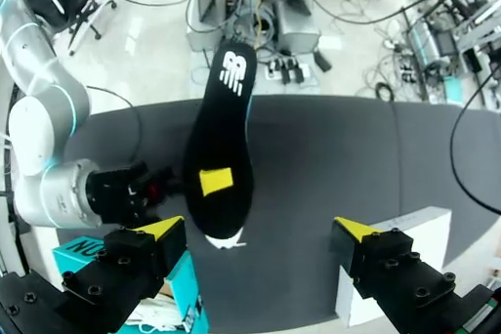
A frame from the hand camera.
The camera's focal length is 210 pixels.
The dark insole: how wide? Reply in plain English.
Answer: It's about 6.9 cm across.
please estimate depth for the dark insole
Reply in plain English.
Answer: About 23.9 cm.
